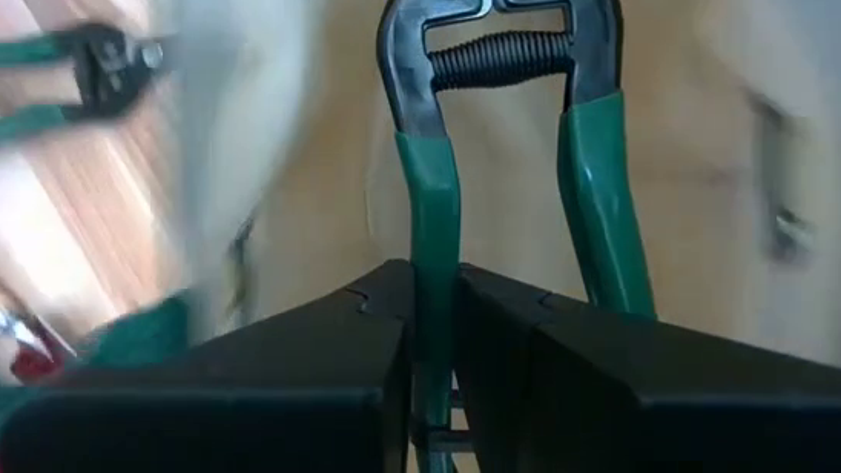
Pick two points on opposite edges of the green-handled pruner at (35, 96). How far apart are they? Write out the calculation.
Real size ≈ 4.3 cm
Endpoints: (27, 39), (41, 132)
Apparent size = √((41 - 27)² + (132 - 39)²) = 94 px
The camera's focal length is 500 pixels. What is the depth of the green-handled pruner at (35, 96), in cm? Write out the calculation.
Distance = focal length × real size / apparent size = 500 × 4.3 / 94 = 22.9 cm
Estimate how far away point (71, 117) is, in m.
0.232
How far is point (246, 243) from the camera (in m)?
0.226
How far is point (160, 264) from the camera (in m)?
0.235
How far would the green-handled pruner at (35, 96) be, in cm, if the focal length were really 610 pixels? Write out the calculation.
Distance = focal length × real size / apparent size = 610 × 4.3 / 94 = 27.9 cm
